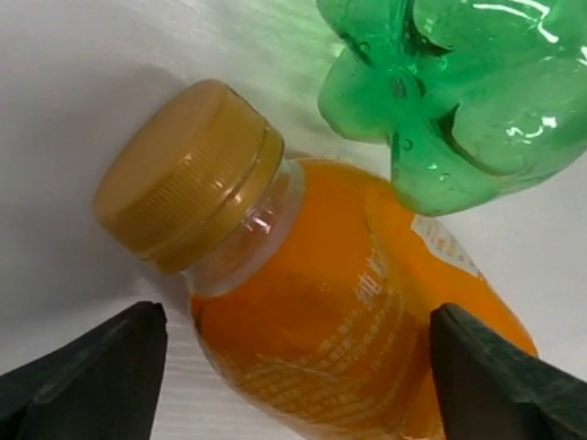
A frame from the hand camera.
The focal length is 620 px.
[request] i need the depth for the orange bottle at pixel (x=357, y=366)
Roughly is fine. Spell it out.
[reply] Twelve centimetres
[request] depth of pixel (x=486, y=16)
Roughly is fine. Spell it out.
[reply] Ten centimetres
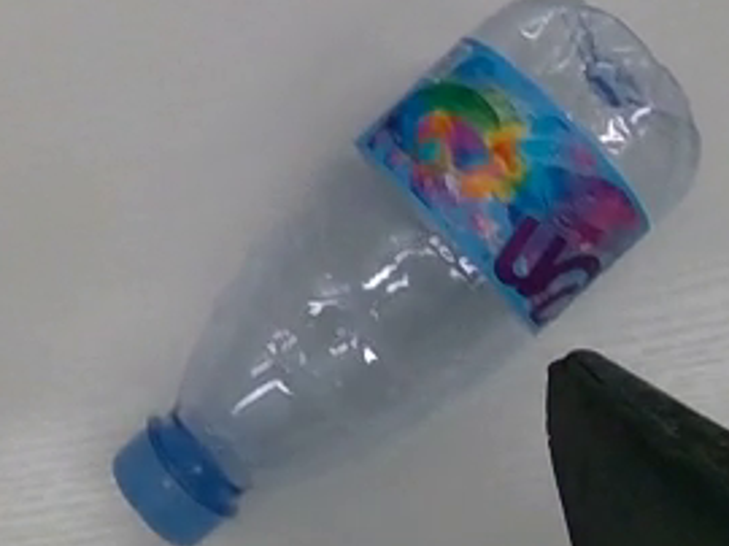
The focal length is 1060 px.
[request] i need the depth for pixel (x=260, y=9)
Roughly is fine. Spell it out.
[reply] Thirty centimetres
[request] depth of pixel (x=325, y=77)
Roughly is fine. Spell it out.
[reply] Thirty centimetres
